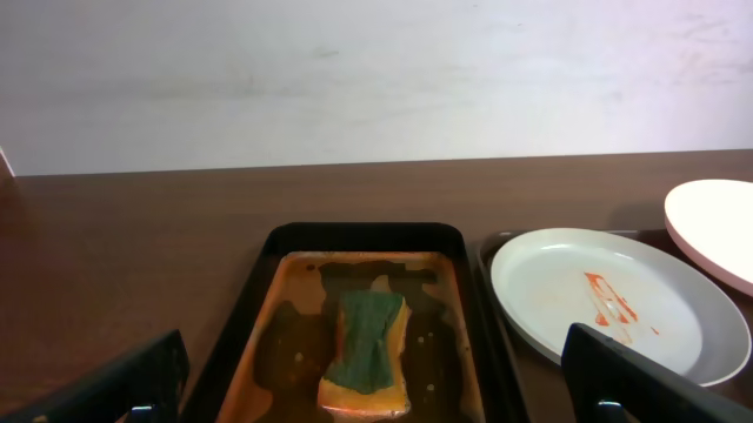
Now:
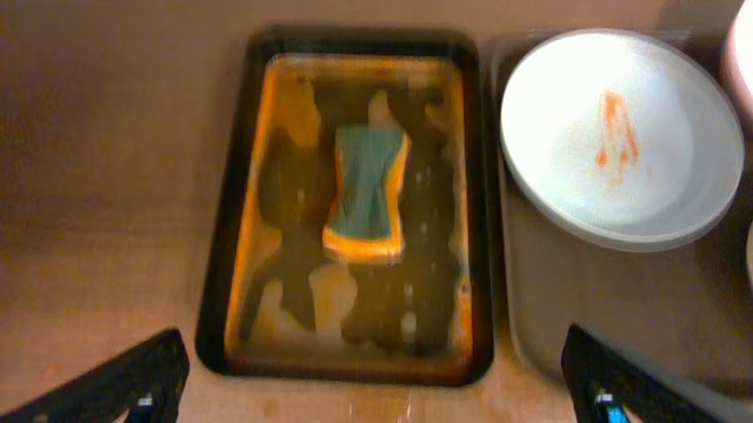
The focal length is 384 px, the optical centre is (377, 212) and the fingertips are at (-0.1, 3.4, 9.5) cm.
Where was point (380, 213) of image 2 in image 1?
[381, 362]
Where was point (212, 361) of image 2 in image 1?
out of view
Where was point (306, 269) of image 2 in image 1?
out of view
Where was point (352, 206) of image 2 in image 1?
[351, 355]
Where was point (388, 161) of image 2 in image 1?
[389, 320]
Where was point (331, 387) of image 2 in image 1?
out of view
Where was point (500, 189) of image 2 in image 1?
[506, 348]
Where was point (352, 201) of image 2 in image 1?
[352, 351]
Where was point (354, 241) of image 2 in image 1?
[353, 393]
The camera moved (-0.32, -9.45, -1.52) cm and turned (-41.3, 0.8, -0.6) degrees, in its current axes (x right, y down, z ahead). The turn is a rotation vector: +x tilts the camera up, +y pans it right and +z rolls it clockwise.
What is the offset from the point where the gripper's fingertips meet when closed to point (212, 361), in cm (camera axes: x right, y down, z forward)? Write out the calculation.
In image 1: out of view, so can't triangulate
Depth by eye ≈ 26.3 cm
Right of the camera = (x − centre x) × depth ÷ focal length = (212 − 377) × 26.3 ÷ 384 = -11.3 cm
Down from the camera = (y − centre y) × depth ÷ focal length = (361 − 212) × 26.3 ÷ 384 = 10.2 cm
From the fingertips = (right, down, depth) − fingertips = (-11.3, 10.2, 26.3) − (-0.1, 3.4, 9.5) = (-11.2, 6.8, 16.8) cm
Between the fingers? no
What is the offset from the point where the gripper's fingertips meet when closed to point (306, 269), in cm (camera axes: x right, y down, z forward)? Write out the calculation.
In image 1: out of view, so can't triangulate
Depth by eye ≈ 28.9 cm
Right of the camera = (x − centre x) × depth ÷ focal length = (306 − 377) × 28.9 ÷ 384 = -5.3 cm
Down from the camera = (y − centre y) × depth ÷ focal length = (269 − 212) × 28.9 ÷ 384 = 4.3 cm
From the fingertips = (right, down, depth) − fingertips = (-5.3, 4.3, 28.9) − (-0.1, 3.4, 9.5) = (-5.2, 0.9, 19.4) cm
Between the fingers? no
